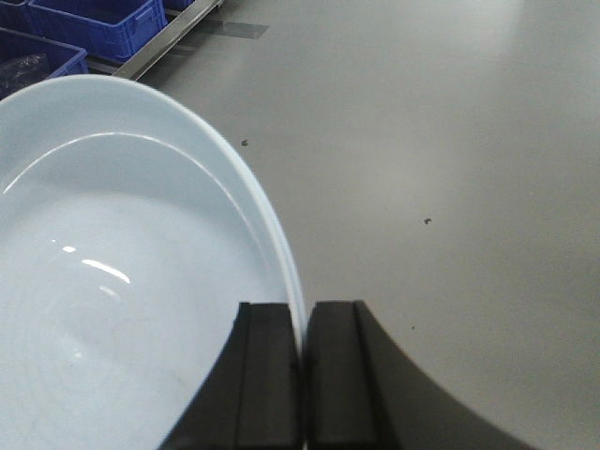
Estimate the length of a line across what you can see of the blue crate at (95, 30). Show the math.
Actual size ≈ 47.2 cm
Edge pixels: (41, 30), (159, 30)
Size in the image = 159 − 41 = 118 px
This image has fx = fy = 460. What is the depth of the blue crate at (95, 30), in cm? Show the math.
Depth = focal length × actual size ÷ size in the image = 460 × 47.2 ÷ 118 = 184.0 cm
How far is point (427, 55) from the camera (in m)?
2.01
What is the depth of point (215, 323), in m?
0.14
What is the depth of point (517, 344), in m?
1.12
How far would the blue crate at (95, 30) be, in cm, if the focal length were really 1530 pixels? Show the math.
Depth = focal length × actual size ÷ size in the image = 1530 × 47.2 ÷ 118 = 612.0 cm
